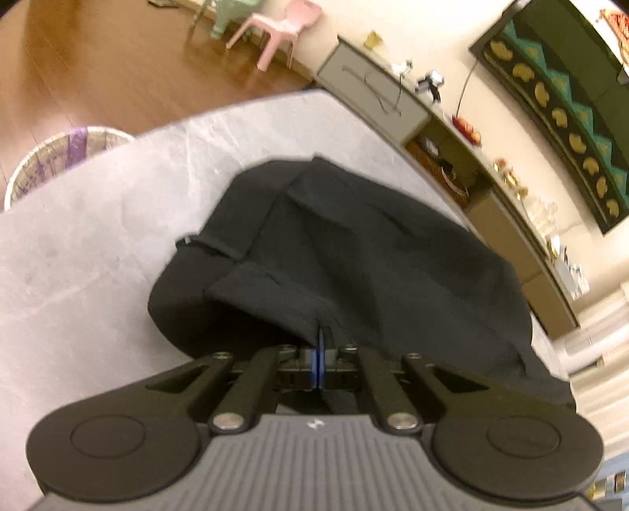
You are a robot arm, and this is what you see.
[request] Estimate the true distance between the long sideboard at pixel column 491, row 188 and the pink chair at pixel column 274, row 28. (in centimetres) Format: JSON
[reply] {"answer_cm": 149.7}
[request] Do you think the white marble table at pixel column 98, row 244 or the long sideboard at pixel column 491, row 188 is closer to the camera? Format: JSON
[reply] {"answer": "white marble table"}
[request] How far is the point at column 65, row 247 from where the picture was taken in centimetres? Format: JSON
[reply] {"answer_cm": 14.0}
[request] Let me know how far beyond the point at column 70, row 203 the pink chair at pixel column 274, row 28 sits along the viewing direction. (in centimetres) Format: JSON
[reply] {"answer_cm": 113.8}
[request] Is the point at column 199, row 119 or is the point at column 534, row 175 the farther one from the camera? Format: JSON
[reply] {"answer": "point at column 534, row 175"}
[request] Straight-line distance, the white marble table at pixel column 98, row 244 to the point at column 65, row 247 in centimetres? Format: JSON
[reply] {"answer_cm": 2.5}
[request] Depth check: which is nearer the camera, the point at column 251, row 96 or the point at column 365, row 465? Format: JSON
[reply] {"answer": "point at column 365, row 465"}
